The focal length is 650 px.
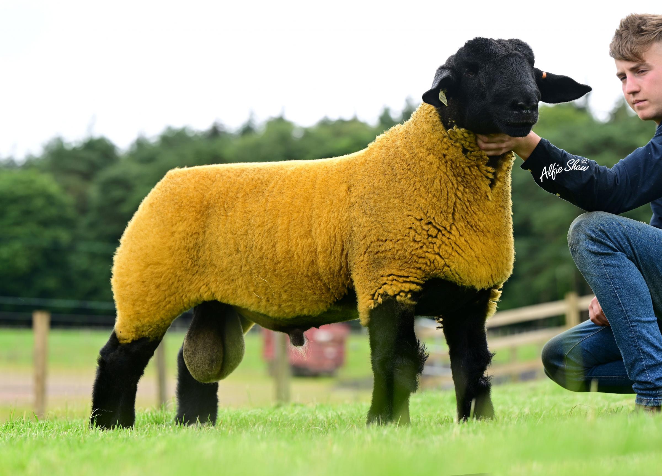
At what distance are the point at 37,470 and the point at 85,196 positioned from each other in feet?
220

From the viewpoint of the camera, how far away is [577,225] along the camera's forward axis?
12.3 ft

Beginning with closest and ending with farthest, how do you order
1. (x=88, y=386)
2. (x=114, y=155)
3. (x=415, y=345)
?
1. (x=415, y=345)
2. (x=88, y=386)
3. (x=114, y=155)

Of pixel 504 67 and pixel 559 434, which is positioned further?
pixel 504 67

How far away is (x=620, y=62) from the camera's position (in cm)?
385

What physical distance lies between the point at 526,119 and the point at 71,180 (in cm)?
6828

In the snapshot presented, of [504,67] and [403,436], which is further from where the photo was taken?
[504,67]

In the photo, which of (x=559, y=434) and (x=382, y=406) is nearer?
(x=559, y=434)

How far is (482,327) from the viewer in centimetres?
431

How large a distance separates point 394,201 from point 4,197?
2475 inches

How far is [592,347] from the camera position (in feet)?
13.7

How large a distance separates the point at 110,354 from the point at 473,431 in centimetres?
283

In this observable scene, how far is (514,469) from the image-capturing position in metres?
2.32

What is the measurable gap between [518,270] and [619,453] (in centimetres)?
4363

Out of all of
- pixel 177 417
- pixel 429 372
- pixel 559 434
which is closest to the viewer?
pixel 559 434

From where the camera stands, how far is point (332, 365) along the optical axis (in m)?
22.9

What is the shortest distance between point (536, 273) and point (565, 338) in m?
40.9

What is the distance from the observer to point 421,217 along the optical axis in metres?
3.98

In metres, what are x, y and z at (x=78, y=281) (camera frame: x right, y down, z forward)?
(-19.78, 3.41, 50.84)

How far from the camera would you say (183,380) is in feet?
17.5

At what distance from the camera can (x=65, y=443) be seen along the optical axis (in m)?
3.28

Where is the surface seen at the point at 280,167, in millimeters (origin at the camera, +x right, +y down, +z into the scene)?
(-366, -509, 4703)

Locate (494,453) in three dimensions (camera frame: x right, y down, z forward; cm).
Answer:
(62, 82, 247)
